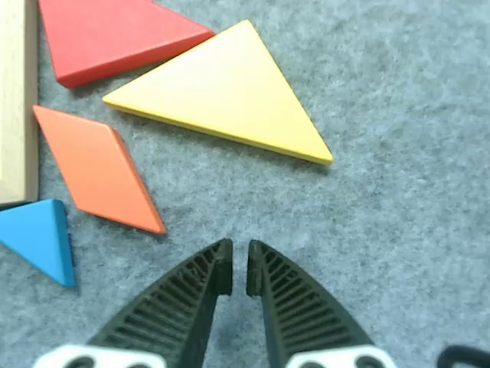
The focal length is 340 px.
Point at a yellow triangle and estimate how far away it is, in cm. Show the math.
Pixel: (230, 96)
Edges: (216, 135), (247, 20)
Span in the image = √((247 − 216)² + (135 − 20)²) = 119 px
Actual span ≈ 5.0 cm
Distance = focal length × actual span ÷ span in the image = 340 × 5.0 ÷ 119 = 14.3 cm
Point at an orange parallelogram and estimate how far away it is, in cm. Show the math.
Pixel: (96, 169)
Edges: (67, 185), (128, 154)
Span in the image = √((128 − 67)² + (185 − 154)²) = 68 px
Actual span ≈ 2.6 cm
Distance = focal length × actual span ÷ span in the image = 340 × 2.6 ÷ 68 = 13.0 cm
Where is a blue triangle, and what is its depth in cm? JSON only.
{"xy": [38, 238], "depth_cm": 13.1}
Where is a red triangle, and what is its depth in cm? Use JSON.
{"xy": [106, 34], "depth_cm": 14.2}
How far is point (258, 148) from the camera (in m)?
0.142
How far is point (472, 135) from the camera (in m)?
0.139
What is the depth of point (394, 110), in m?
0.142
